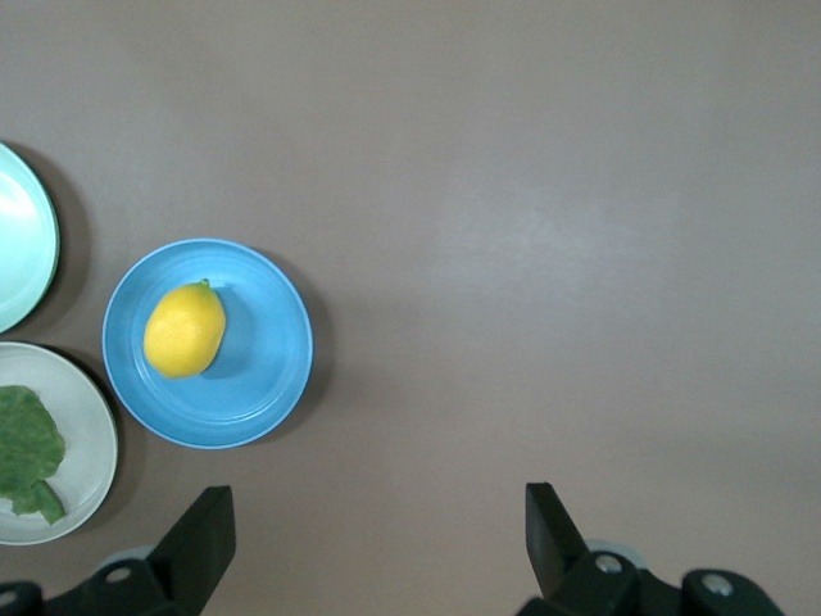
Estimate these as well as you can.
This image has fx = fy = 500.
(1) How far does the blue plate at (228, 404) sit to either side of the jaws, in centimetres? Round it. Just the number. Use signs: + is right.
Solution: -16
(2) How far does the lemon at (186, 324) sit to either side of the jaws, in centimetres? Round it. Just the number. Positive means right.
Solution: -18
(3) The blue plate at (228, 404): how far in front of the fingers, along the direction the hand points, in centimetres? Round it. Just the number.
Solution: 31
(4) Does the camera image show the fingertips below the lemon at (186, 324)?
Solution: yes
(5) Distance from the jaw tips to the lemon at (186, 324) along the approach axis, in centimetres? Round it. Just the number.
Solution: 26
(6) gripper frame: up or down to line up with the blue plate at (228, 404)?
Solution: down
